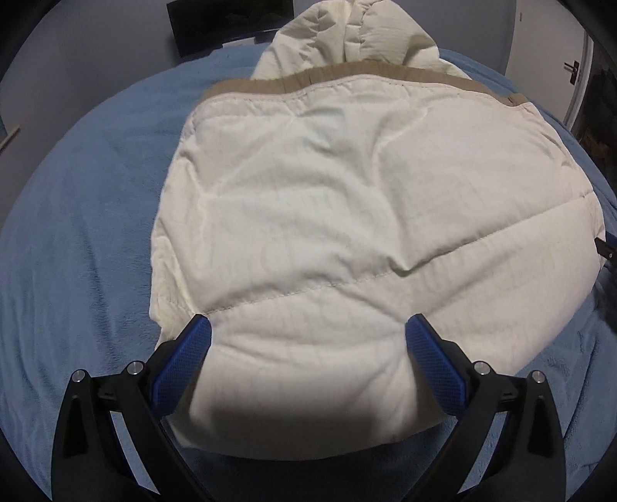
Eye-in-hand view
Compute the norm of the vector from point (259, 440) to point (322, 374). (in mm) Number only. 48
Camera distance of point (177, 391) (mm)? Number only. 71
How far is point (433, 352) from where the picture was taken (mm)? Number only. 81
Determine whether point (276, 414) is located at a distance greater than 40 millimetres from the camera. Return a boolean. true
Camera-to-point (354, 265) range (mm)? Number only. 115
depth of point (322, 374)
(in mm) Number only. 99
Depth of point (259, 440) from the viewer (mm)? Number only. 87
Depth reading at point (230, 423) (mm)? Number only. 89
